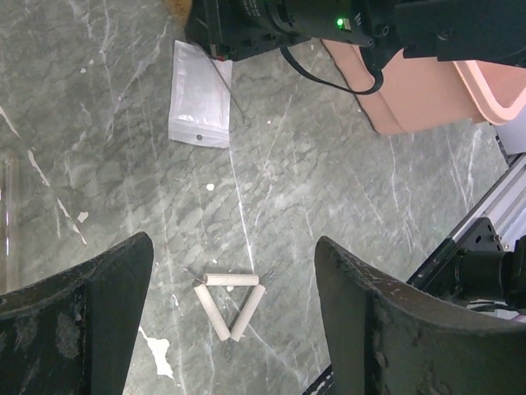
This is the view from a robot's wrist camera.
Q1. The pink bin at pixel column 436, row 94 doesn't move. Which direction in the frame, up or down, does the white triangle have to travel to reach it?
A1. Up

Q2. gripper left or right of the pink bin at pixel column 436, row 94?
A2. Left

Q3. Horizontally in the image, which side of the gripper is the white triangle on?
A3. Left

Q4. would the gripper's fingertips end up beyond the pink bin at pixel column 436, row 94 after going 10 centimeters forward? Yes or no?
A4. No

